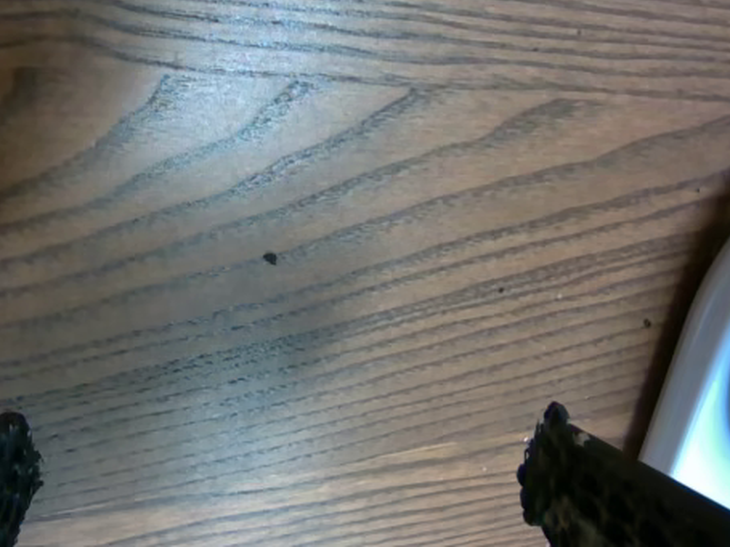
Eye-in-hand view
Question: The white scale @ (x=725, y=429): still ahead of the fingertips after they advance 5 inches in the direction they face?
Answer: no

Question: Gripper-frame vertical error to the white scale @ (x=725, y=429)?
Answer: down: 3.0 inches

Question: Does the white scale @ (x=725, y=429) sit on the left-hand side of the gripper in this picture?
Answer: no

